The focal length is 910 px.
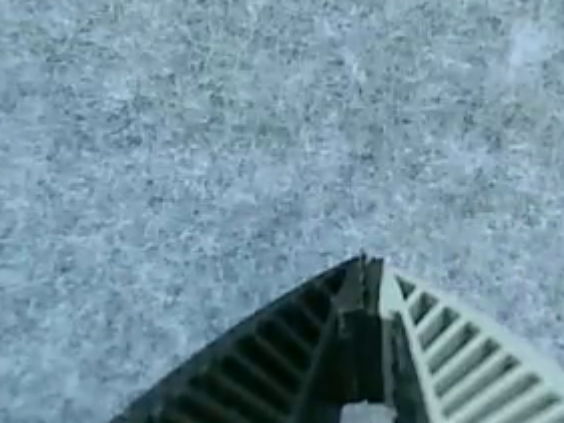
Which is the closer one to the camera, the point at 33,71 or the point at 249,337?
the point at 249,337

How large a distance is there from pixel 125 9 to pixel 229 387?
0.199ft

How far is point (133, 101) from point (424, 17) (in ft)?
0.144

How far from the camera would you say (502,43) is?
12.5 cm

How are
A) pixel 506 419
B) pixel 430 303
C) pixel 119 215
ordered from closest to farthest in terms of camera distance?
pixel 506 419, pixel 430 303, pixel 119 215

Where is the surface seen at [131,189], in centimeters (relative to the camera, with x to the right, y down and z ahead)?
(-2.1, -0.3, 13.5)

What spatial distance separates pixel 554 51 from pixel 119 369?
7.7 centimetres

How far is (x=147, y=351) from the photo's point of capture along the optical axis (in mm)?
134

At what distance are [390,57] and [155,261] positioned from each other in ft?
0.146

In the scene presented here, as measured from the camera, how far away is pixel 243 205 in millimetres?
132

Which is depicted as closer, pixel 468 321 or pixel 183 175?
pixel 468 321

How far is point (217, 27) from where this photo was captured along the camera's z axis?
5.22 inches

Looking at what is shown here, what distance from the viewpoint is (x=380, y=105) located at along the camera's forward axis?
5.06 inches

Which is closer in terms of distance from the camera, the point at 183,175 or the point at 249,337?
the point at 249,337

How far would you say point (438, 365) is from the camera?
0.103 m

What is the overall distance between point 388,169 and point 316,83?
0.053ft

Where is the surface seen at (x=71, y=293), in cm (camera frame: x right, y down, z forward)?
(-3.0, 1.2, 13.7)

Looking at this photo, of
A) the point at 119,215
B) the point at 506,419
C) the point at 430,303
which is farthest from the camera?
the point at 119,215

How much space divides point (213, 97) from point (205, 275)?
0.026 meters

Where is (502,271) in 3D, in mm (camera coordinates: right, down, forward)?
(31, 9, 125)

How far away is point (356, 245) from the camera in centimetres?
12.9

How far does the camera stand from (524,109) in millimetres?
125

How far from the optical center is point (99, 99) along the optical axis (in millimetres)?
136
